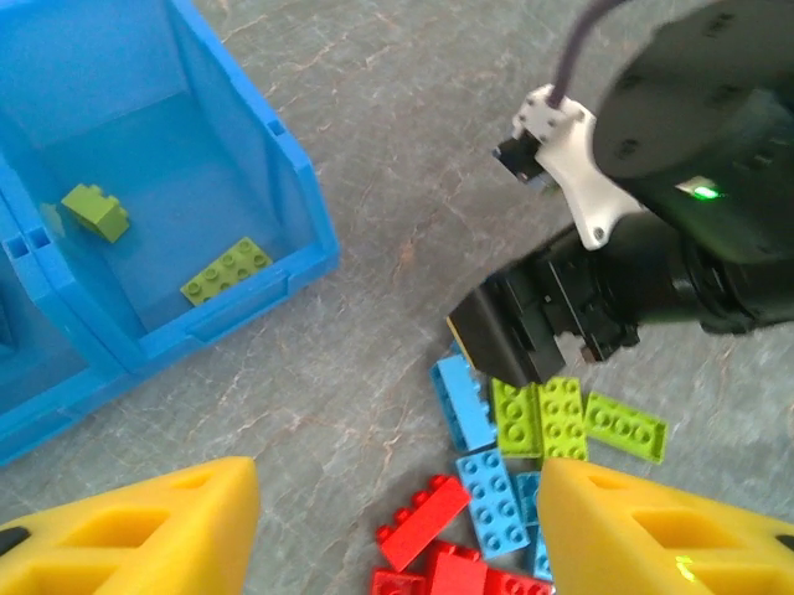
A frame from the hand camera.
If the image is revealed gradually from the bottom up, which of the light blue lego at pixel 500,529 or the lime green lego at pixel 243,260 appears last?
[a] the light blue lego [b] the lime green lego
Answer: [b]
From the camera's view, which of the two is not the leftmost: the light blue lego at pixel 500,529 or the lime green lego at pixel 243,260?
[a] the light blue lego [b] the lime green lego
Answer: [a]
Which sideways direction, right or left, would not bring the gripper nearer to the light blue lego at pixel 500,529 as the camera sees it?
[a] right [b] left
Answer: [b]
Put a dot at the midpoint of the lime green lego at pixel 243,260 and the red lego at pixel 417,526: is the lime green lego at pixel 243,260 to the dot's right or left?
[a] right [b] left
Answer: [b]
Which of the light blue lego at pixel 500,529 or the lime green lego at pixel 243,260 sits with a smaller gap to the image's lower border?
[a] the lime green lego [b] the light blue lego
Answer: [b]
